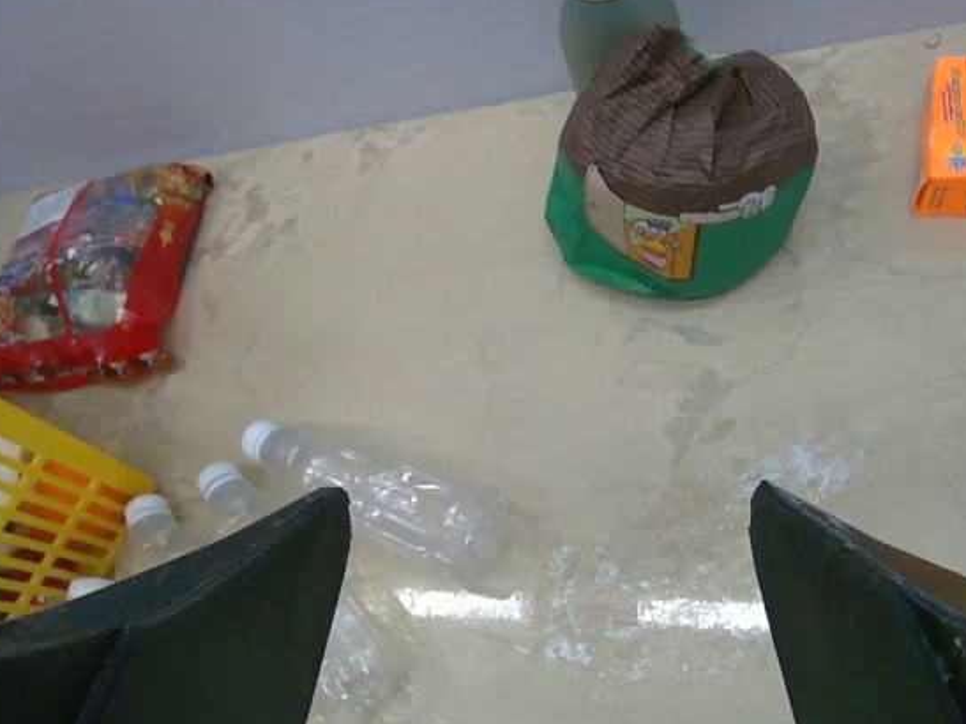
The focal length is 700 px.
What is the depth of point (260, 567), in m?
0.10
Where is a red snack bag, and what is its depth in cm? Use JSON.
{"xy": [85, 295], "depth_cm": 62.1}
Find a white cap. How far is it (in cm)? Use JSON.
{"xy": [258, 433], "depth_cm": 50.8}
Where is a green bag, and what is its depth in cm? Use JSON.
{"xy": [686, 163], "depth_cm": 39.7}
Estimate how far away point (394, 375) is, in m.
0.55
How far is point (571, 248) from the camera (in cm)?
50.7
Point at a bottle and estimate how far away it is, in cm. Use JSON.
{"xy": [435, 518], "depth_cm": 47.9}
